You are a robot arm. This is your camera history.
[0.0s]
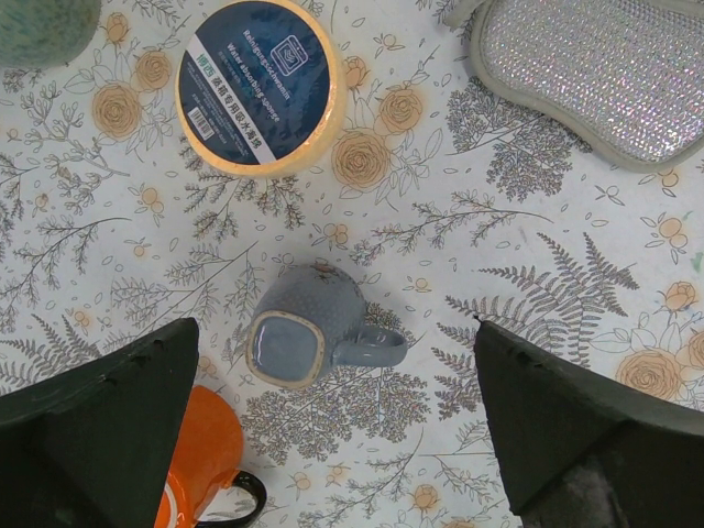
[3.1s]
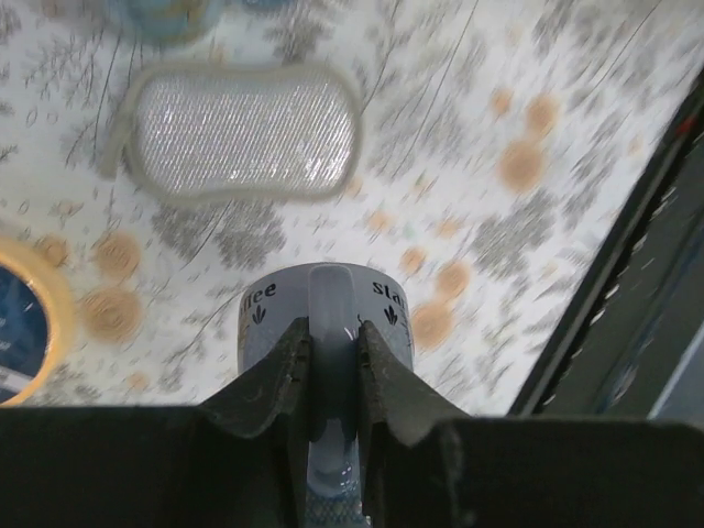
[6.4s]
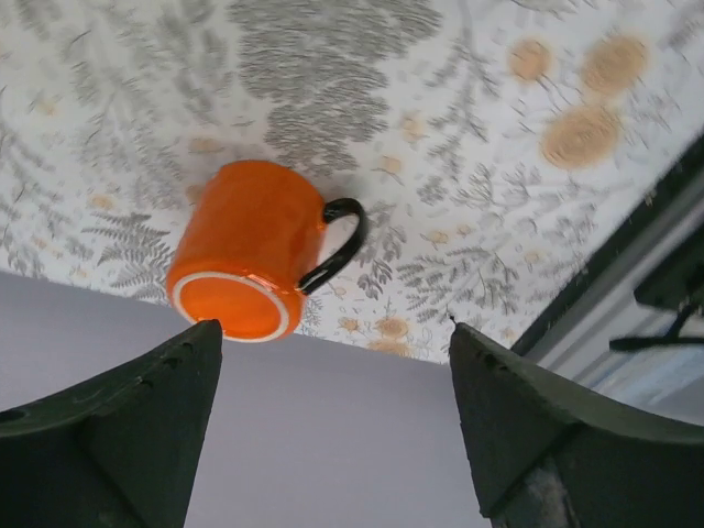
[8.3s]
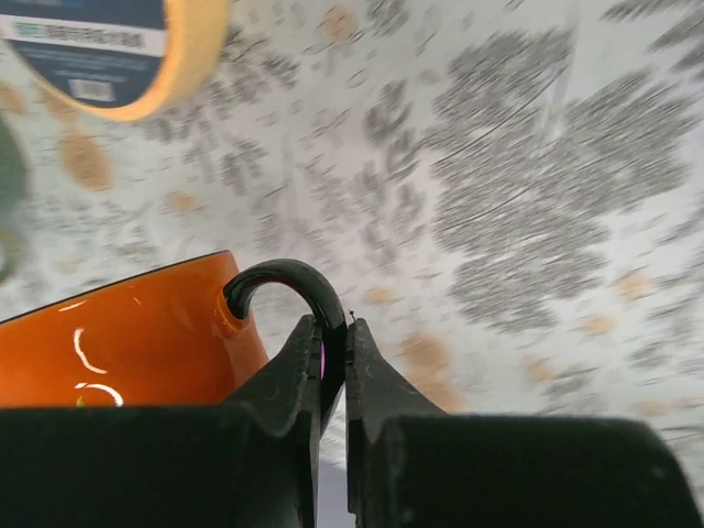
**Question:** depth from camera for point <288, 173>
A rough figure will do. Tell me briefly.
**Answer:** I'd estimate 25 cm.

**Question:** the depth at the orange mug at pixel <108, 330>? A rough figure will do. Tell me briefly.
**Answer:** Somewhere near 12 cm.

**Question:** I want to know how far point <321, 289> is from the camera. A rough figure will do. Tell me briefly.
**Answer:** It's about 13 cm away.

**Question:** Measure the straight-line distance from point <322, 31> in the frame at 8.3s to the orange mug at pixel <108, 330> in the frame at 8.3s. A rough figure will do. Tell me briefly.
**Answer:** Just about 15 cm.

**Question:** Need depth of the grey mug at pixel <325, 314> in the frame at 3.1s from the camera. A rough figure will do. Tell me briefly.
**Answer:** I'd estimate 13 cm.

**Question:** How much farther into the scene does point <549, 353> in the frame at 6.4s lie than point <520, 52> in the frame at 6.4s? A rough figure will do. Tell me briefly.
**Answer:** Looks like 18 cm.

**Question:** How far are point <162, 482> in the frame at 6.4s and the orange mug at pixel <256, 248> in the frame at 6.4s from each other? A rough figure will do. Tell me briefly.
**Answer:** It comes to 17 cm.

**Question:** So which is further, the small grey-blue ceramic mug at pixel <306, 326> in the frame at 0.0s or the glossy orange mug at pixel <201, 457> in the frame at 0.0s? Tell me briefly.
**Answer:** The glossy orange mug sits farther back.

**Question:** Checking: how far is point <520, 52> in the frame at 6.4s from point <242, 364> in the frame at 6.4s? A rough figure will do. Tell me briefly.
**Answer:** Around 36 cm.

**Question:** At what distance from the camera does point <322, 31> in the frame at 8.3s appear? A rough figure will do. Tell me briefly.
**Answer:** It's 20 cm away.

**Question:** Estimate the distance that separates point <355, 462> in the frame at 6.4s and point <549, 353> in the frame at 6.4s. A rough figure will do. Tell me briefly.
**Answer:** About 20 cm, straight-line.

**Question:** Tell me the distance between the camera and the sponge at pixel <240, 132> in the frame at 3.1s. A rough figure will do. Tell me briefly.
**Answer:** About 30 cm.

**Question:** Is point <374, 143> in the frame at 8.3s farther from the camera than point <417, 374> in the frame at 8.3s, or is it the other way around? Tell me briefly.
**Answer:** Point <417, 374> in the frame at 8.3s lies farther out.

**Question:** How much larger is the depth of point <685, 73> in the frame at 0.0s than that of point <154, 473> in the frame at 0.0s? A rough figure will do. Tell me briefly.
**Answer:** By about 15 cm.

